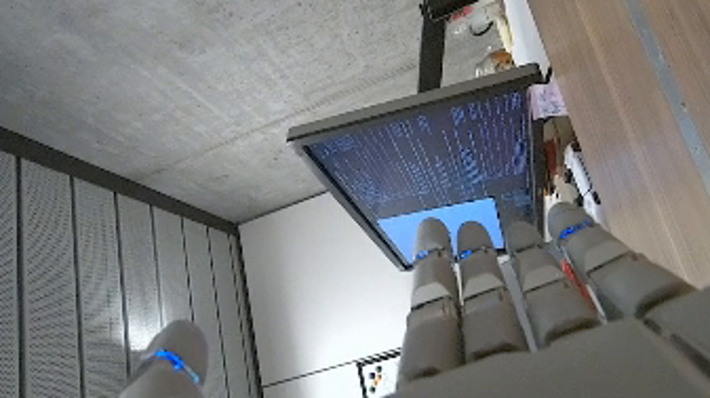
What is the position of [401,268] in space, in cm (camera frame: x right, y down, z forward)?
(10.9, 14.7, 104.7)

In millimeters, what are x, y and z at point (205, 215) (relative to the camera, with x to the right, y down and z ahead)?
(-724, 84, 2336)

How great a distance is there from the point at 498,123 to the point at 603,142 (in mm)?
238

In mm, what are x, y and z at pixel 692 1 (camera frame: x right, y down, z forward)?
(167, -89, 228)

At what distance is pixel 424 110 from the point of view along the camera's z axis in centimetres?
64.5

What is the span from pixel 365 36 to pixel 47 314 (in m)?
1.26

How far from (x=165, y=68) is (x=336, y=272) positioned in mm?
1193

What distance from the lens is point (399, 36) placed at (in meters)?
1.55

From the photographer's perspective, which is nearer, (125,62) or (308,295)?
(125,62)

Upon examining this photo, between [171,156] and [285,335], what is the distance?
95.2cm

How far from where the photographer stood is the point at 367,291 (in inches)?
88.27

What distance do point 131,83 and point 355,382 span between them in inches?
56.91

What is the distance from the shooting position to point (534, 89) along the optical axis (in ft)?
2.00

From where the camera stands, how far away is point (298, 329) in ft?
7.49

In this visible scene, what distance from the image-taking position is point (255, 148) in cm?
194.0

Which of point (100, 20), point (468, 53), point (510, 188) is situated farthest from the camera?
point (468, 53)

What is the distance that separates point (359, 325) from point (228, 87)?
1165 millimetres

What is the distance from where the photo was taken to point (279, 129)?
73.17 inches

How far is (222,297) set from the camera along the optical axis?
2232mm

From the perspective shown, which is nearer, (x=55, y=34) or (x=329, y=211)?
(x=55, y=34)

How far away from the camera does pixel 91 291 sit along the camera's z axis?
64.32 inches

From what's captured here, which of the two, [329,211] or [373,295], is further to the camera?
[329,211]

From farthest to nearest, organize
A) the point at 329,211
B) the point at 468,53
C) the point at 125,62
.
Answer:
the point at 329,211
the point at 468,53
the point at 125,62
